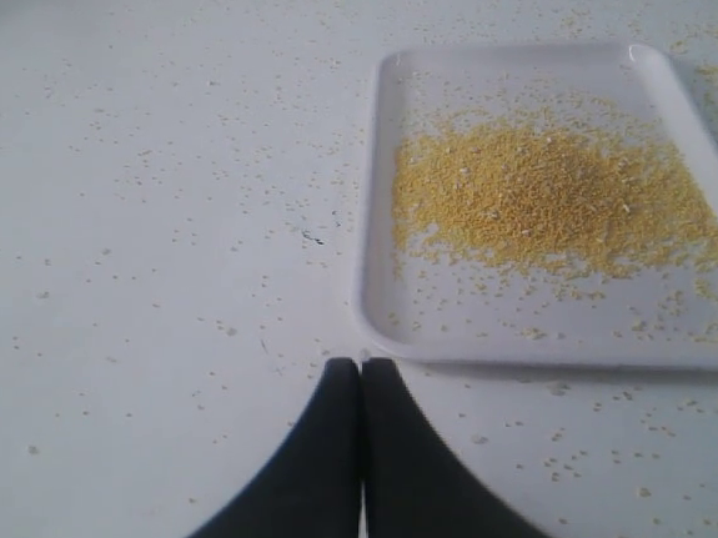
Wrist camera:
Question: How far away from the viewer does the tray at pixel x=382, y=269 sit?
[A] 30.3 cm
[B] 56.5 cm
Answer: A

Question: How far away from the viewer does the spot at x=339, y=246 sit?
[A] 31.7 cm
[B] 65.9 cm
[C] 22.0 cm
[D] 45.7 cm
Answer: A

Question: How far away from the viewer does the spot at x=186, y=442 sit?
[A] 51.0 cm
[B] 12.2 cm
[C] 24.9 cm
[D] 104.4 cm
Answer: C

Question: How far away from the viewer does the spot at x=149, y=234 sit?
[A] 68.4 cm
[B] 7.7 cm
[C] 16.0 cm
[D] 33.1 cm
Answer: D

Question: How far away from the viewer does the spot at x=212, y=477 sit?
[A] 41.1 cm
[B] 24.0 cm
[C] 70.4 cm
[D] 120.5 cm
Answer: B

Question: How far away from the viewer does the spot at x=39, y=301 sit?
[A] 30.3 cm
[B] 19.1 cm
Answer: A

